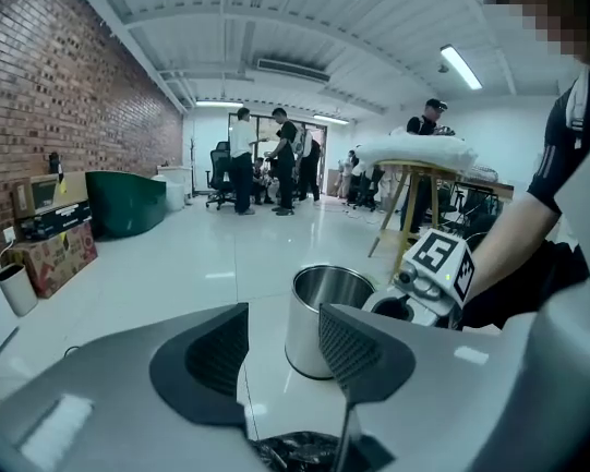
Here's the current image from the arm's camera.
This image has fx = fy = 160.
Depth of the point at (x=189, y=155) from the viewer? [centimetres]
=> roughly 403cm
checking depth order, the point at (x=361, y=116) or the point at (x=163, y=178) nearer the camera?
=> the point at (x=163, y=178)
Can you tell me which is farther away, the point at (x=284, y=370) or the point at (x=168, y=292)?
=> the point at (x=168, y=292)
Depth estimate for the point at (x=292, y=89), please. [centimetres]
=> roughly 300cm
